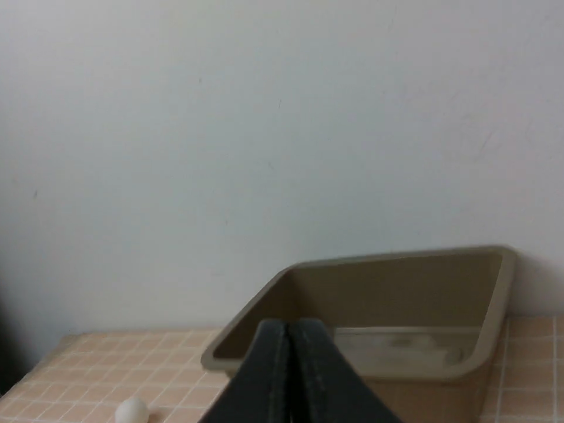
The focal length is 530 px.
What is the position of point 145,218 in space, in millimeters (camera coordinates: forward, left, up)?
(823, 212, -11)

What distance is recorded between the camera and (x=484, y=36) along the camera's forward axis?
529 mm

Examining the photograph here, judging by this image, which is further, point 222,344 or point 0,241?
point 0,241

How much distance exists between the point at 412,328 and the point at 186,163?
0.373 m

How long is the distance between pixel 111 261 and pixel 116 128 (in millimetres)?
244

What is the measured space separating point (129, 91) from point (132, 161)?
105mm

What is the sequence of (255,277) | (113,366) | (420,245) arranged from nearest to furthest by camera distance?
(420,245), (255,277), (113,366)

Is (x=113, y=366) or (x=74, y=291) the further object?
(x=74, y=291)

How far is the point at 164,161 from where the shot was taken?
2.499 ft

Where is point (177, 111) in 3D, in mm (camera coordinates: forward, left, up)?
(716, 140, 134)

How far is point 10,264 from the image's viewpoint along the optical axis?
1034 millimetres

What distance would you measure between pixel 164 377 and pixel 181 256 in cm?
18.1

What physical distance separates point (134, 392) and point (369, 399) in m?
0.731

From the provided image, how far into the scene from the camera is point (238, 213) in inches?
29.20

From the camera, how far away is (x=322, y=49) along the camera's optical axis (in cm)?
60.0

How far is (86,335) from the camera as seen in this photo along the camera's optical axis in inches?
39.38

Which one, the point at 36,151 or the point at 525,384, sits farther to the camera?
the point at 36,151

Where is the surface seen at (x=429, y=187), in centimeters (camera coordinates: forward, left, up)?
(61.3, -16.8, 2.8)

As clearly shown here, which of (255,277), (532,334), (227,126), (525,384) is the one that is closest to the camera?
(525,384)

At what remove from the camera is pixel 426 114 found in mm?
582

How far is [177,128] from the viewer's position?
2.390ft

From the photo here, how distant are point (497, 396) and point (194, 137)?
0.476m

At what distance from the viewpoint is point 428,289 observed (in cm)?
63.7
